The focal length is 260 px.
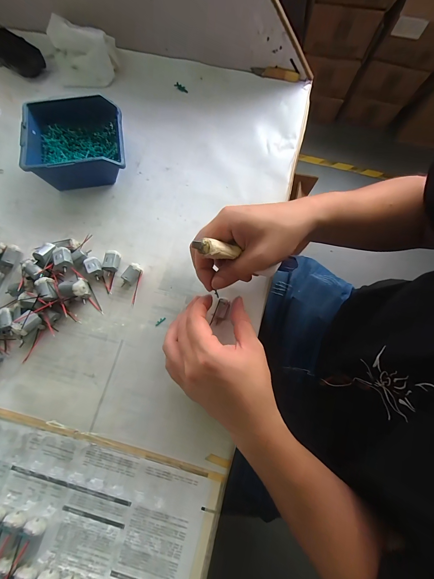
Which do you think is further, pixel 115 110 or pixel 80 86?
pixel 80 86

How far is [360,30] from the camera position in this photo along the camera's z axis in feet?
3.347

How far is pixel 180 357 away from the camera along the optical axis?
262 mm

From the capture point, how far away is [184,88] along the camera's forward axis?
1.407 feet

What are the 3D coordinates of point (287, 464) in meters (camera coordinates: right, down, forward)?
(0.065, 0.161, 0.235)

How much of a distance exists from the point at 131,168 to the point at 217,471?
0.419 meters

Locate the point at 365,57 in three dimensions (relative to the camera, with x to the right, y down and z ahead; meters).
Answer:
(0.635, -0.987, 1.089)

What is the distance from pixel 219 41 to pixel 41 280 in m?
0.454

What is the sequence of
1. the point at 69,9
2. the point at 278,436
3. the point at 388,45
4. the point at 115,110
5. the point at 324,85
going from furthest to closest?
1. the point at 324,85
2. the point at 388,45
3. the point at 69,9
4. the point at 115,110
5. the point at 278,436

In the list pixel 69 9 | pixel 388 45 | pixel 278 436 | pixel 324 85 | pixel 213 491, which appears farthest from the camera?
pixel 324 85

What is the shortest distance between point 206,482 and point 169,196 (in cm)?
36.4

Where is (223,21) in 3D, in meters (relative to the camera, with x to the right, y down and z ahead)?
(0.009, -0.405, 0.386)

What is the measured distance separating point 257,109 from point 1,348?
499 mm

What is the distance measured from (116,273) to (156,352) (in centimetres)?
11.8

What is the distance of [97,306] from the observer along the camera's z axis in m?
0.330

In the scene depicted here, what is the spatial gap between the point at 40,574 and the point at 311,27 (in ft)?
5.440

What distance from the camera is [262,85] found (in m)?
0.432

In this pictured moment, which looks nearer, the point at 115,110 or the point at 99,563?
the point at 99,563

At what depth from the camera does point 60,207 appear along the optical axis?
371mm

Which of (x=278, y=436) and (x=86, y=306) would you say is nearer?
(x=278, y=436)

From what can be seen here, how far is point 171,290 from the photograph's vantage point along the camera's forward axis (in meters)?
0.338

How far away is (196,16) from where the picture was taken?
0.390 m

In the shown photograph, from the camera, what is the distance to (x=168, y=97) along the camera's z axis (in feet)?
1.409
